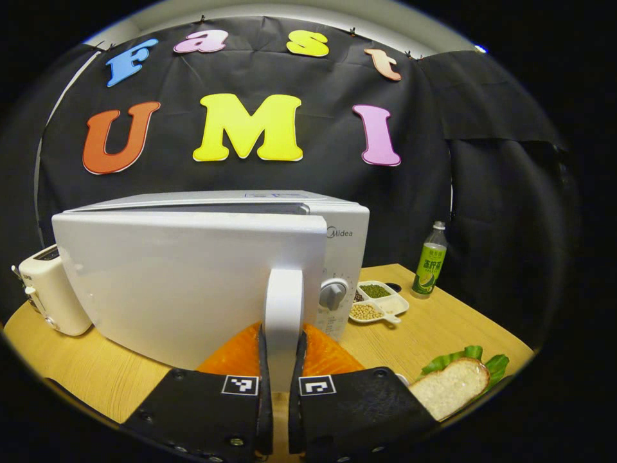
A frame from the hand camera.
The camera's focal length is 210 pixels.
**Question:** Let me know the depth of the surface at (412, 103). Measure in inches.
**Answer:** 26.1 inches or so.

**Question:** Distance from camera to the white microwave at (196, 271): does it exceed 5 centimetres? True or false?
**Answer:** True.

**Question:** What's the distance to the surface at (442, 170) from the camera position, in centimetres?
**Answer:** Somewhere near 74.4 centimetres.

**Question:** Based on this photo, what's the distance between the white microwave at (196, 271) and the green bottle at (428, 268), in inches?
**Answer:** I'd say 18.1 inches.

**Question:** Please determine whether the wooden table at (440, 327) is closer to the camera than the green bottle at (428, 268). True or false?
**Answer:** True.

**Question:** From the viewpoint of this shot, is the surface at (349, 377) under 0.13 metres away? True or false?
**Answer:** True.

